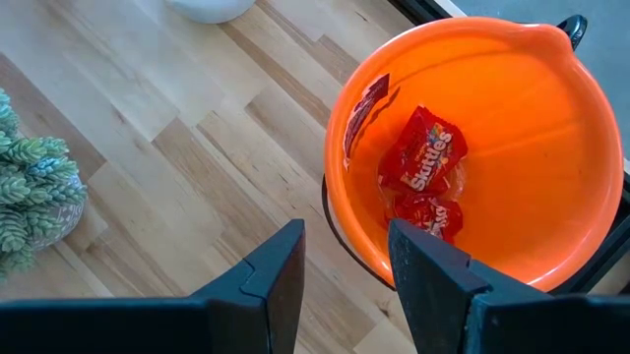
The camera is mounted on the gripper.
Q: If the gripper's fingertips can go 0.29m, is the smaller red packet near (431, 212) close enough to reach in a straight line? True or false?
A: True.
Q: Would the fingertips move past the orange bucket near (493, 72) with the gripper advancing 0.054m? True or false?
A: False.
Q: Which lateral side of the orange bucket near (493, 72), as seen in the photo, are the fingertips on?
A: Left.
